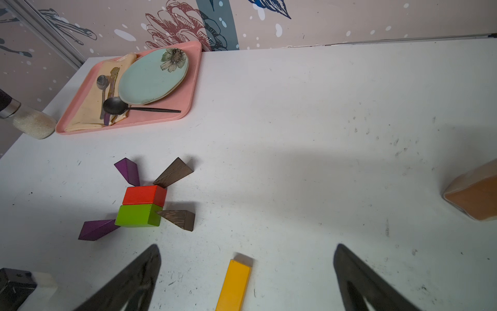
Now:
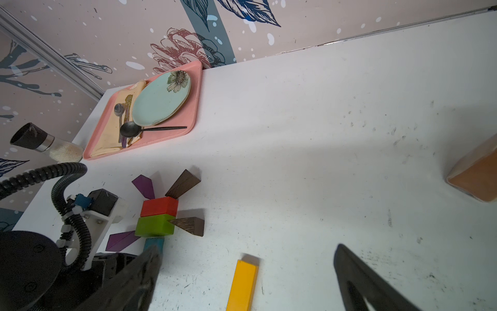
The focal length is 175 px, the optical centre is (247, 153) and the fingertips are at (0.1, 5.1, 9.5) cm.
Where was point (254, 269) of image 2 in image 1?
[248, 270]
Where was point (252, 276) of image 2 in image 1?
[246, 277]
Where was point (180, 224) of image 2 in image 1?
[169, 217]
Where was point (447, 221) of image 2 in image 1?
[441, 236]
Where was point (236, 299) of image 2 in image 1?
[226, 301]
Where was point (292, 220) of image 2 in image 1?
[290, 222]
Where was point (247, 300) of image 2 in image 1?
[238, 302]
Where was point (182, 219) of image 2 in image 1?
[171, 211]
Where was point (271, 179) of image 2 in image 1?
[270, 177]
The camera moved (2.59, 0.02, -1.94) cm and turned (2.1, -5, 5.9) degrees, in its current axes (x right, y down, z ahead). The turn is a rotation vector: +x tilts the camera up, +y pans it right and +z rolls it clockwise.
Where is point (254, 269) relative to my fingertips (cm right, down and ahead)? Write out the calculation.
In image 1: (248, 270)
Lens distortion: small
Corrected for the turn = (248, 270) rotated by (-2.1, 5, -5.9) degrees = (276, 279)
Shift in x = 276 - 254 = 22 px
Pixels from centre = 276 - 247 = 29 px
Depth = (focal length × move right - pixels from centre × move ahead) / shift = (175 × 2.59 - 29 × (-1.94)) / 22 = (453.25 - (-56.26)) / 22 = 509.51 / 22 = 23.2 cm
Right of the camera ≈ 1.0 cm
Down from the camera ≈ 14.4 cm
Offset = (right, down, depth) - fingertips = (1.0, 14.4, 23.2) - (0.1, 5.1, 9.5) = (0.9, 9.3, 13.7) cm
Between the fingers? no
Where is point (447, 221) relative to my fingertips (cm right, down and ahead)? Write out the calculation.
In image 1: (441, 236)
Lens distortion: small
Corrected for the turn = (441, 236) rotated by (-2.1, 5, -5.9) degrees = (492, 230)
Shift in x = 492 - 447 = 45 px
Pixels from centre = 492 - 247 = 245 px
Depth = (focal length × move right - pixels from centre × move ahead) / shift = (175 × 2.59 - 245 × (-1.94)) / 45 = (453.25 - (-475.3)) / 45 = 928.55 / 45 = 20.6 cm
Right of the camera ≈ 23.8 cm
Down from the camera ≈ 7.6 cm
Offset = (right, down, depth) - fingertips = (23.8, 7.6, 20.6) - (0.1, 5.1, 9.5) = (23.7, 2.5, 11.1) cm
Between the fingers? no
